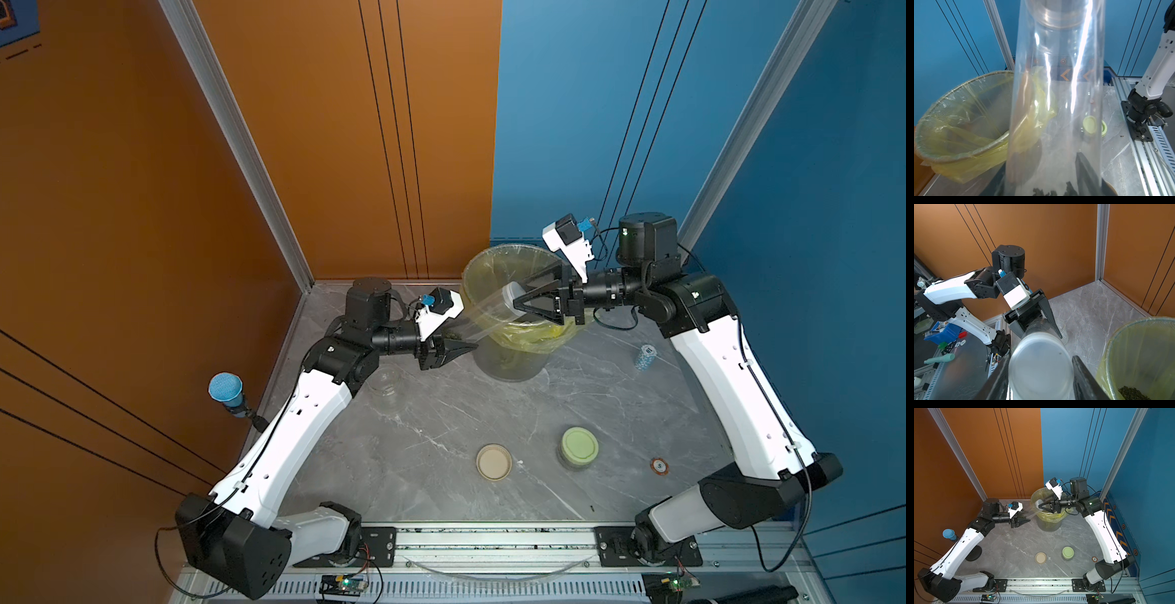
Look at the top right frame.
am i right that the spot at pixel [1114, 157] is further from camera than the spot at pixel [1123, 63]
No.
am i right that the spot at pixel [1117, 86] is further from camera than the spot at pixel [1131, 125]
Yes.
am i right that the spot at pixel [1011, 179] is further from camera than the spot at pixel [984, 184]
No.
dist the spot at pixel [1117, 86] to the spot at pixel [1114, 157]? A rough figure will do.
About 42 cm.
